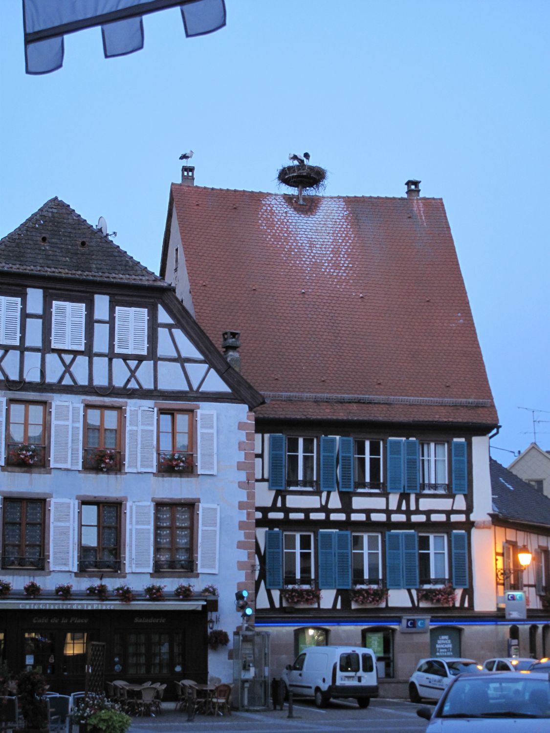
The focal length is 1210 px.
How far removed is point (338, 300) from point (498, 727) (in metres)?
25.6

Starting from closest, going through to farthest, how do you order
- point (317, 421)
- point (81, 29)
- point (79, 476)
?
point (81, 29), point (79, 476), point (317, 421)

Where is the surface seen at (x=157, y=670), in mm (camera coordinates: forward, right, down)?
(27688, -2693, 6973)

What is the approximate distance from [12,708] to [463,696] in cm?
742

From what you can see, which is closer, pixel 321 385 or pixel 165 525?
pixel 165 525

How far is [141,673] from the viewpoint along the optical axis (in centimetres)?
2756

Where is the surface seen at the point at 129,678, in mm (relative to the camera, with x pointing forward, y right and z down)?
(27438, -3313, 7099)

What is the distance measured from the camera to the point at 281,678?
28.2 meters

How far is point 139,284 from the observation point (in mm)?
28797

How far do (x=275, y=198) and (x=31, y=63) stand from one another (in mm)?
32361

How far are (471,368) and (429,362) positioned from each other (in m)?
1.22

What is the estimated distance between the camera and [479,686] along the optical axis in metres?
12.3

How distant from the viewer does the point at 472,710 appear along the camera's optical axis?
1190 centimetres

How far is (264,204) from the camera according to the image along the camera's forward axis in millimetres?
38812

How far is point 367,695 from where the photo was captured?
2808 centimetres

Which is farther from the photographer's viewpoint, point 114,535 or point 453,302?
point 453,302

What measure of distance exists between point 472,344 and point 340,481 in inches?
258

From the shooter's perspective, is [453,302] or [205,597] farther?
[453,302]

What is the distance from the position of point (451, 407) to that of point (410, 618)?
19.7ft

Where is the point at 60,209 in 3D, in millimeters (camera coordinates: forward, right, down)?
(29781, -5298, -3868)

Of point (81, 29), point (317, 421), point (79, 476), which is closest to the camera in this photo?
point (81, 29)

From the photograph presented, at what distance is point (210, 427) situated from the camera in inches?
1136

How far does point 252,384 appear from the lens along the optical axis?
1299 inches
